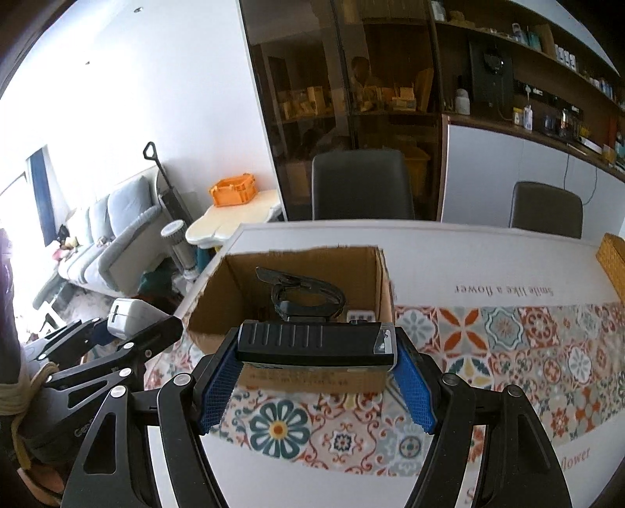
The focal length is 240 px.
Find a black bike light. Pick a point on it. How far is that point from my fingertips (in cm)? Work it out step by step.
Where the fingertips would meet: pixel (318, 335), depth ≈ 12.9 cm
Black bike light: pixel (316, 342), depth ≈ 10.4 cm
Forward = object depth − fingertip depth = 10.4 − 12.9 = -2.5 cm
Right of the fingertips ≈ -0.1 cm
Down from the fingertips ≈ -0.4 cm
Straight-line distance = √(forward² + right² + down²) = √((-2.5)² + (-0.1)² + (-0.4)²) = 2.5 cm
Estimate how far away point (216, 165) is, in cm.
160.1
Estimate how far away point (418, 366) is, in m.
0.083
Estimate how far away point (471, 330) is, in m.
0.350
